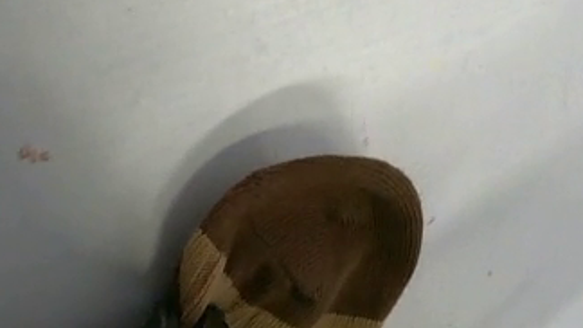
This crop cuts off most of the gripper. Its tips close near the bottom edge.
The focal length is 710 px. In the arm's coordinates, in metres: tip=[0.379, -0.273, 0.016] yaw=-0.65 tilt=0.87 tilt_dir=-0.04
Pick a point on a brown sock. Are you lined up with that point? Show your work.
Brown sock: pixel (306, 249)
Going straight down, the gripper lands at: (171, 307)
Gap right in the image ~ 0.030 m
Gap up in the image ~ 0.009 m
Image right, in the arm's axes = (cos(yaw), sin(yaw)) = (cos(-0.65), sin(-0.65)) = (0.796, -0.605)
Image up, in the arm's axes = (-sin(yaw), cos(yaw)) = (0.605, 0.796)
Move = gap right * image right + gap up * image up = 0.030 * (0.796, -0.605) + 0.009 * (0.605, 0.796) = (0.029, -0.011) m
New position = tip + move = (0.379, -0.273) + (0.029, -0.011) = (0.408, -0.284) m
Length of the move = sqrt(0.029**2 + (-0.011)**2) = 0.031 m
Lined up (within 0.02 m)? 0.031 >= 0.02, so no
